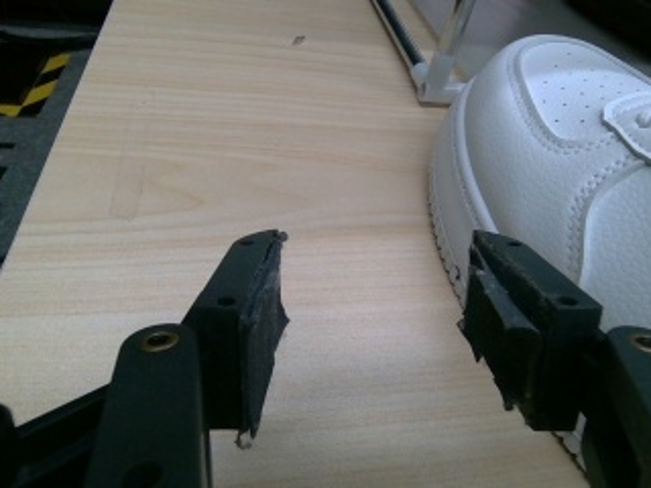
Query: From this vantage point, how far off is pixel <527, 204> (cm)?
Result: 13.2 centimetres
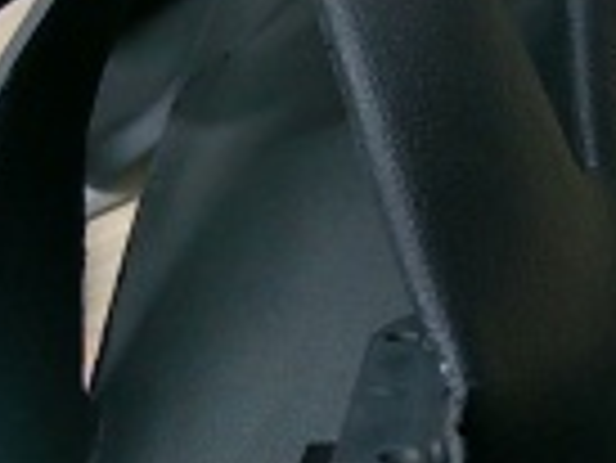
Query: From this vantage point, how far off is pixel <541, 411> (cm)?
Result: 8.5 centimetres
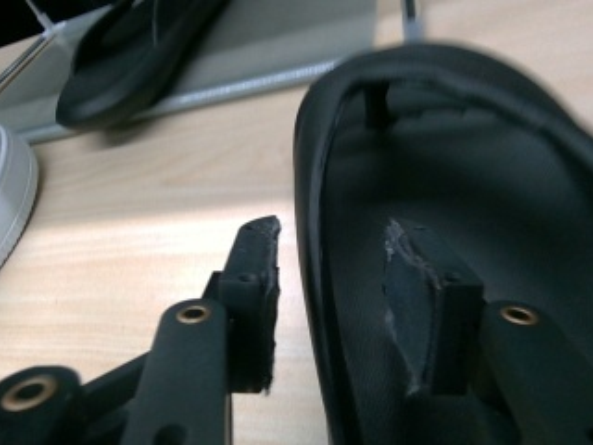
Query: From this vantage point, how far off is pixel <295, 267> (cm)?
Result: 17.7 centimetres
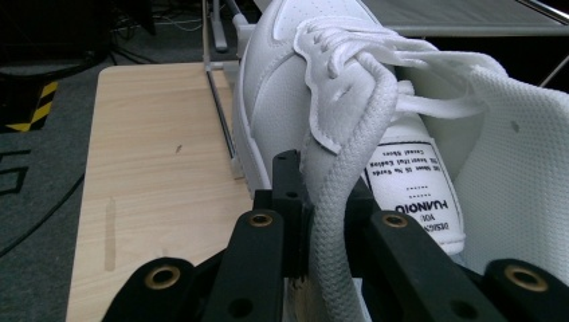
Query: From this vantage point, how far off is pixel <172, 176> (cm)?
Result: 36.6 centimetres
